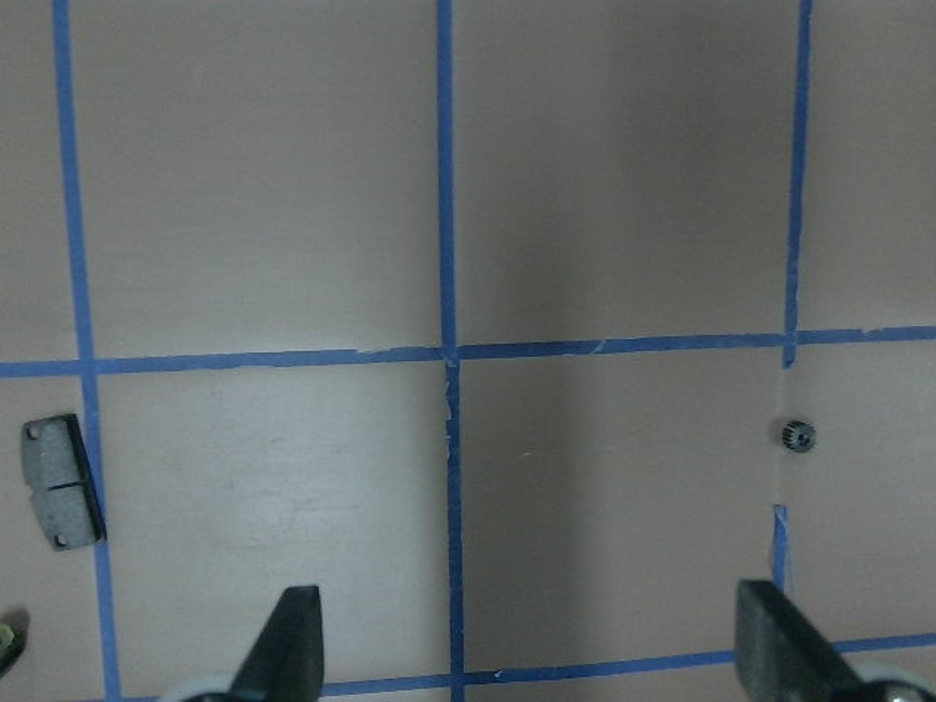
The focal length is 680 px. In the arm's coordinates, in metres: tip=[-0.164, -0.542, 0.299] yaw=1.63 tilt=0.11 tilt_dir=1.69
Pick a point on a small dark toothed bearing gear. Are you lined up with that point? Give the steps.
Small dark toothed bearing gear: pixel (797, 432)
Spot straight below the gripper: (441, 395)
Error right in the image ≈ 0.255 m
Error up in the image ≈ -0.035 m
Image right, in the arm's axes = (cos(yaw), sin(yaw)) = (cos(1.63), sin(1.63)) = (-0.059, 0.998)
Image up, in the arm's axes = (-sin(yaw), cos(yaw)) = (-0.998, -0.059)
Move = error right × image right + error up × image up = 0.255 × (-0.059, 0.998) + (-0.035) × (-0.998, -0.059) = (0.020, 0.257) m
Goal = tip + move = (-0.164, -0.542) + (0.020, 0.257) = (-0.144, -0.285) m
Distance to move = √(0.020² + 0.257²) = 0.258 m
Lined up (within 0.02 m)? 0.258 ≥ 0.02, so no
